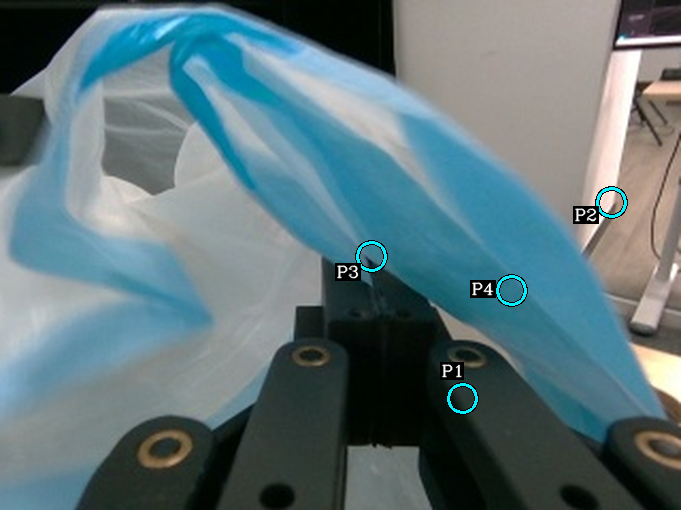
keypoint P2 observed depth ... 85.5 inches
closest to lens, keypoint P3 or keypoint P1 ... keypoint P1
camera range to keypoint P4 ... 3.3 inches
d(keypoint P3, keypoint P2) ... 95.7 inches
